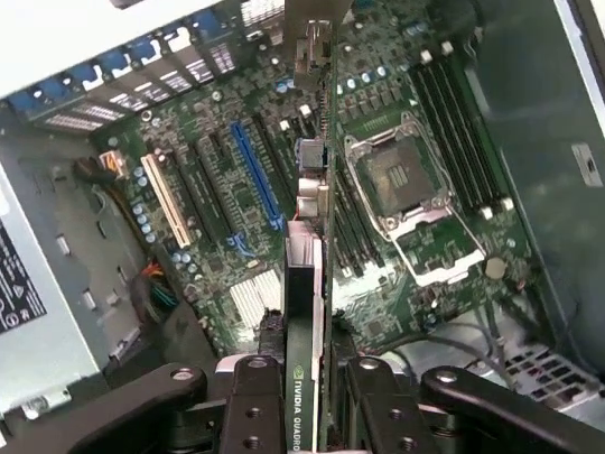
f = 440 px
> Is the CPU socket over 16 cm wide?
Nope.
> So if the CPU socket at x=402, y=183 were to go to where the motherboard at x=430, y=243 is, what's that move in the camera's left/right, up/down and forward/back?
2.7 cm right / 5.5 cm down / 0.5 cm forward.
